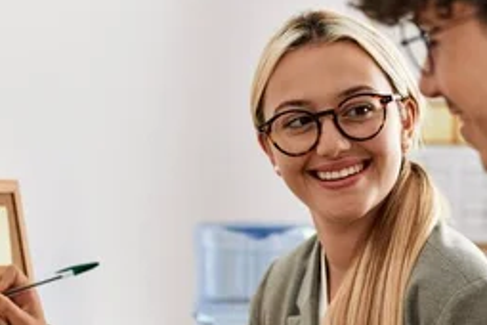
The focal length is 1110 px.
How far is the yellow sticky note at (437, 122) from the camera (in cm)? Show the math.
Edge pixels: (438, 99), (438, 144)
True size ≈ 12.4 cm
Apparent size = 144 - 99 = 45 px
Depth = focal length · true size / apparent size = 1110 · 12.4 / 45 = 305.9 cm
